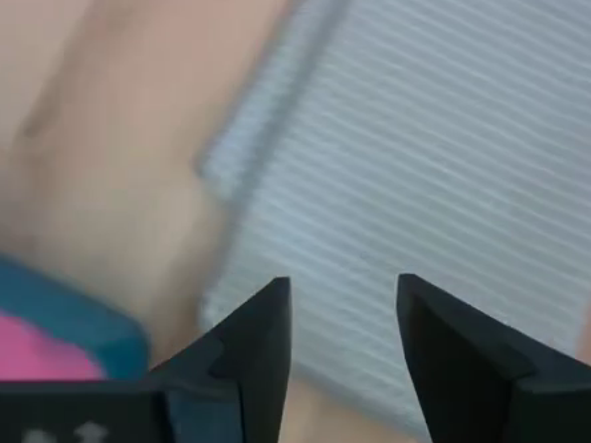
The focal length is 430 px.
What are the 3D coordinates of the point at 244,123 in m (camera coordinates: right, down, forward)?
(-0.023, -0.045, 0.196)

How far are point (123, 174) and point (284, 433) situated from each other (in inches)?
5.30

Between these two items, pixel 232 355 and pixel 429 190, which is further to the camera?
pixel 429 190

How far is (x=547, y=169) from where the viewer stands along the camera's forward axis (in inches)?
7.71

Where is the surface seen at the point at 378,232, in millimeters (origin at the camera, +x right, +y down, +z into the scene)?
(37, 5, 192)

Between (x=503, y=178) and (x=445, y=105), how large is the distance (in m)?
0.04

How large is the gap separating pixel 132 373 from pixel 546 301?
181 mm

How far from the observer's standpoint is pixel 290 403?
0.618 ft

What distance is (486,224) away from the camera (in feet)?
0.64

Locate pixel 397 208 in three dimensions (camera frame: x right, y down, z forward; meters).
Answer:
(0.046, -0.006, 0.193)

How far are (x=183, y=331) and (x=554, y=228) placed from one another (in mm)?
174

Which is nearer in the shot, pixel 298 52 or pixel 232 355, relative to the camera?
pixel 232 355

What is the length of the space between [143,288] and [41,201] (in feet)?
0.20

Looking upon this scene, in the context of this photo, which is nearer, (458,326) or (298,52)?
(458,326)

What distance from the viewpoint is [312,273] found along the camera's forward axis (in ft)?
0.63

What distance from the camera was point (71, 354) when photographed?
0.16m

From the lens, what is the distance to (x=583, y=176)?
0.20 metres

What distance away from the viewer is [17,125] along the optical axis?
194mm

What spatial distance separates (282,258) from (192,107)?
0.263 ft

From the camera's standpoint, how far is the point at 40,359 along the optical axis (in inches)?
6.14

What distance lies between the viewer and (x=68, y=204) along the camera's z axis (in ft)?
0.63
